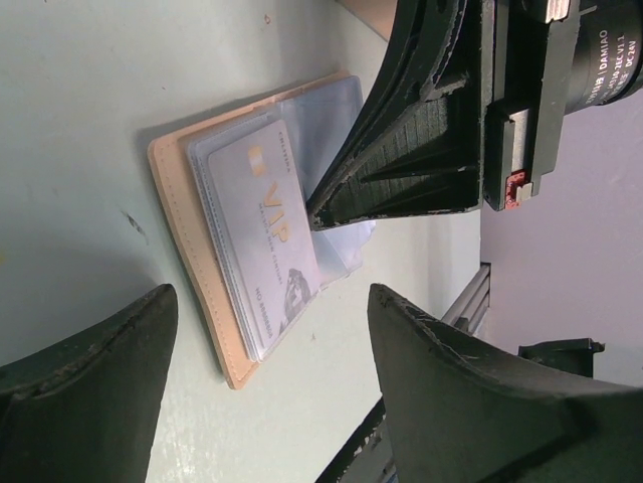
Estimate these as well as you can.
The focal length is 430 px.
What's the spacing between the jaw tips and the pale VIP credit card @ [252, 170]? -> Roughly 55 mm.
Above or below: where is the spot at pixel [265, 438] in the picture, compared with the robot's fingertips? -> Below.
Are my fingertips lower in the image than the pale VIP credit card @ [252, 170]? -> Yes.
